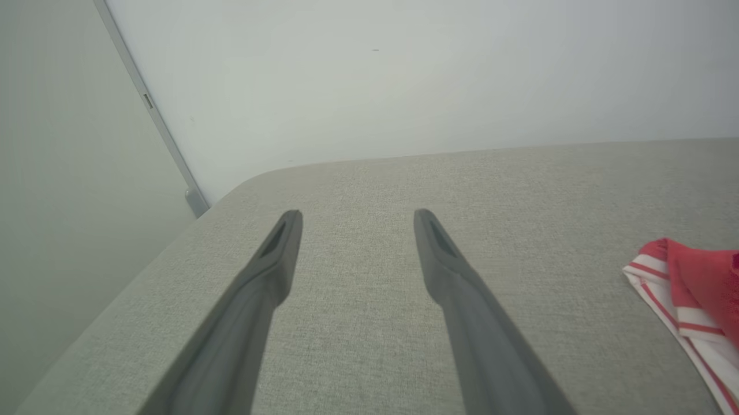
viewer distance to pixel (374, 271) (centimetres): 26
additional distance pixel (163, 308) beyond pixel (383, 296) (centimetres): 4
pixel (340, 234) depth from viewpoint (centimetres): 32
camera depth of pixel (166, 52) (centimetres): 67
